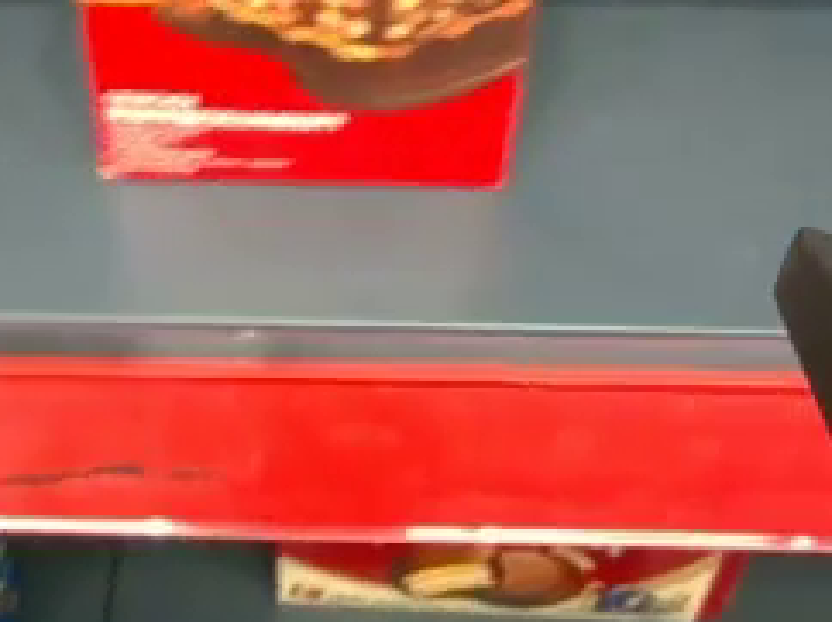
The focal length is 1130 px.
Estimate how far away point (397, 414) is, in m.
0.26
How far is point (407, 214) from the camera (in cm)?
29.0
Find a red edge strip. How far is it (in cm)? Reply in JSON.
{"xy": [94, 448], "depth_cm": 26.6}
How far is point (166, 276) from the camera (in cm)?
27.4
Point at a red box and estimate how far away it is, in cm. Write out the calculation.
Location: (551, 582)
Edges: (279, 573), (732, 589)
Size in pixels = sqrt((732 - 279)^2 + (589 - 573)^2) = 453 px
Physical size: about 27.3 cm
Distance = focal length * physical size / size in pixels = 1130 * 27.3 / 453 = 68.1 cm
